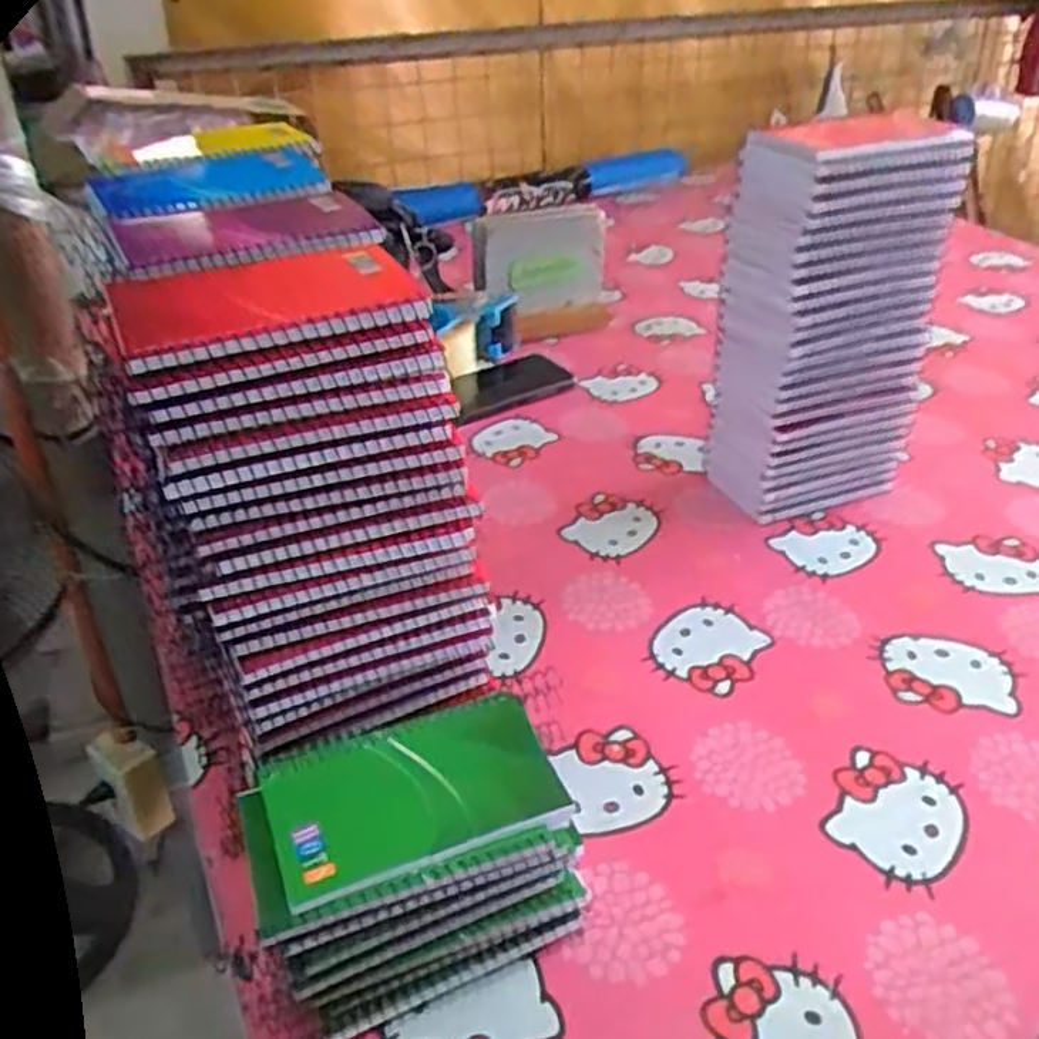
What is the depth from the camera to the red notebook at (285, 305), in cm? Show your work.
Edge pixels: (117, 333), (423, 286)
Physical span across the line of sight ≈ 14.3 cm
Apparent span = sqrt((423 - 117)^2 + (333 - 286)^2) = 310 px
Focal length ≈ 960 px
Distance from the camera = focal length * physical span / apparent span = 960 * 14.3 / 310 = 44.3 cm
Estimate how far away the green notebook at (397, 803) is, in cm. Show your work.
Edge pixels: (272, 847), (543, 748)
Physical span across the line of sight ≈ 13.5 cm
Apparent span = sqrt((543 - 272)^2 + (847 - 748)^2) = 289 px
Distance from the camera = focal length * physical span / apparent span = 960 * 13.5 / 289 = 44.8 cm
